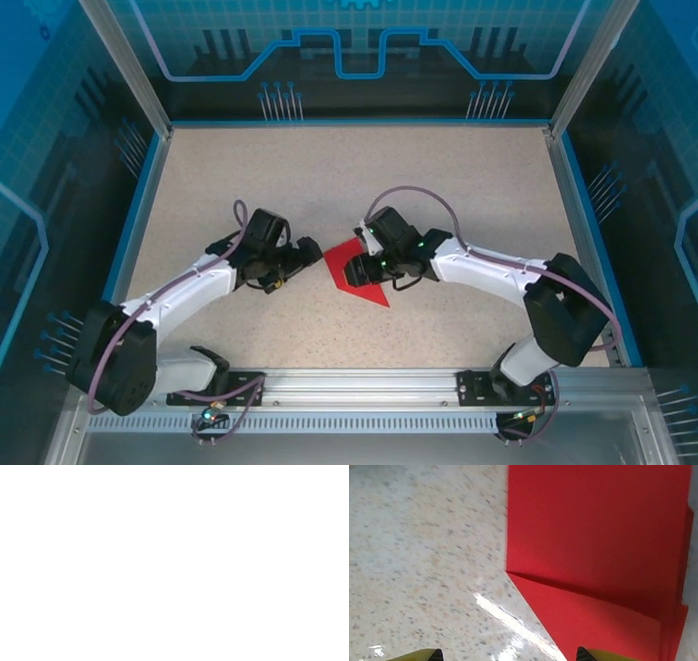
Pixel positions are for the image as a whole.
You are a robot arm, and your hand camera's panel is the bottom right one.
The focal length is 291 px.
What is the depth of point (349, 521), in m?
0.248
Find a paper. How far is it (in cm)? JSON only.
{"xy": [601, 517], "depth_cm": 15.1}
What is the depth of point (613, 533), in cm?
14.8
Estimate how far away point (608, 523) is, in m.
0.150
